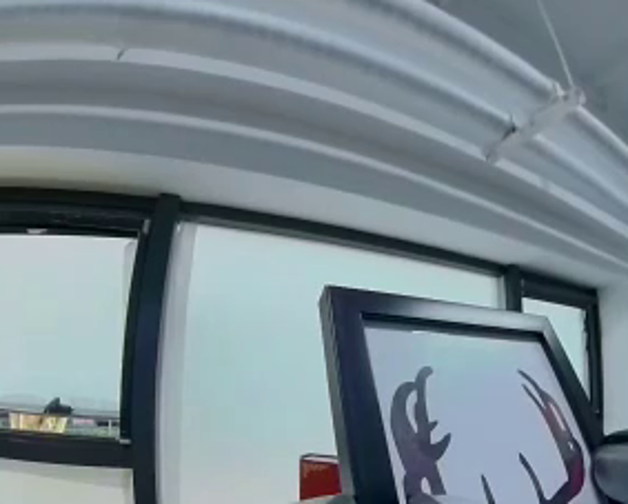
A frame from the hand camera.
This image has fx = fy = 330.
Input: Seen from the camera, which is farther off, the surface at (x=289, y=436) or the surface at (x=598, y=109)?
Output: surface at (x=598, y=109)
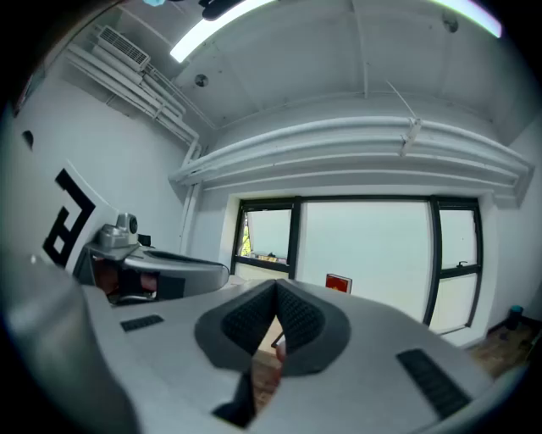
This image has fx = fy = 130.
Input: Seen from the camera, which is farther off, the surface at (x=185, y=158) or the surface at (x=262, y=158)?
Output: surface at (x=185, y=158)
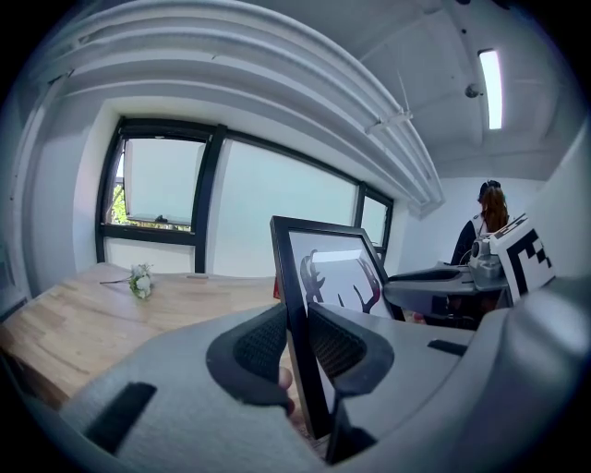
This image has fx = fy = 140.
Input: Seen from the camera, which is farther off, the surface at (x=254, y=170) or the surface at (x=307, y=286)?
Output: surface at (x=254, y=170)
